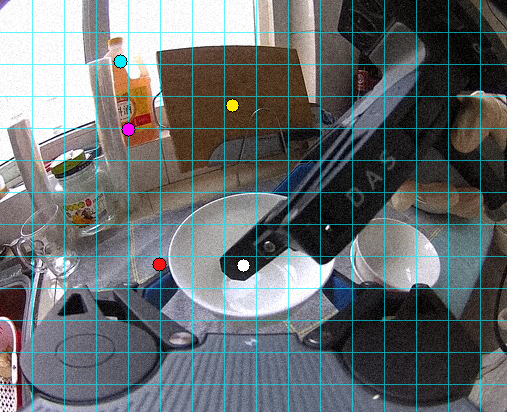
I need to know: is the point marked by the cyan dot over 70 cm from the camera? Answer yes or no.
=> no
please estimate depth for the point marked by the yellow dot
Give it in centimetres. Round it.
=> approximately 45 cm
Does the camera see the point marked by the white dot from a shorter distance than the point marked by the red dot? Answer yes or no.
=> yes
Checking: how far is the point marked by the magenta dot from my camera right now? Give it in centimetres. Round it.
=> approximately 42 cm
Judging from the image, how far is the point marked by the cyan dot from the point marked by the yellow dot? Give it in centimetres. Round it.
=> approximately 26 cm
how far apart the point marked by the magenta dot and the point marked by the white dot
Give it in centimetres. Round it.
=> approximately 44 cm
